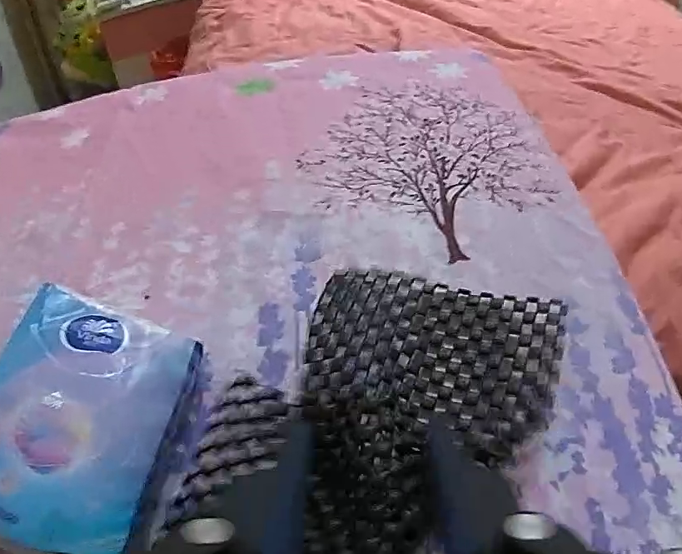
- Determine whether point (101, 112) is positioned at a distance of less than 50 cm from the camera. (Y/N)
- Y
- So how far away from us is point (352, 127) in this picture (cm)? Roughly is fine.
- From the look of it, point (352, 127) is 25 cm from the camera.
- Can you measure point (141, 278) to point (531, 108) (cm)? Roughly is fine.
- Taking depth into account, point (141, 278) and point (531, 108) are 73 cm apart.
